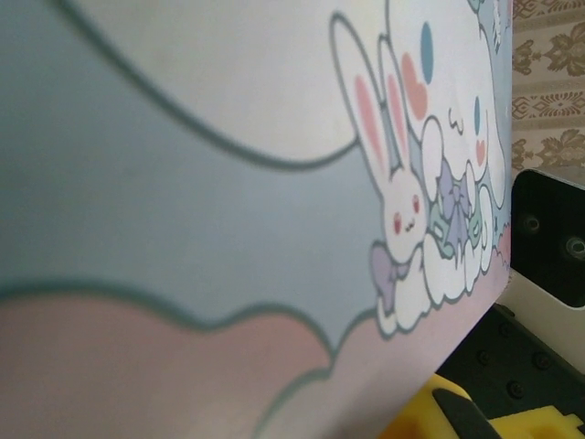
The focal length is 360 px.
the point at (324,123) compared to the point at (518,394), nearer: The point at (324,123).
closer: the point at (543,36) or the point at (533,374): The point at (533,374).
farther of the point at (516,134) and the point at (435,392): The point at (516,134).
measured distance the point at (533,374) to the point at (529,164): 507 millimeters.
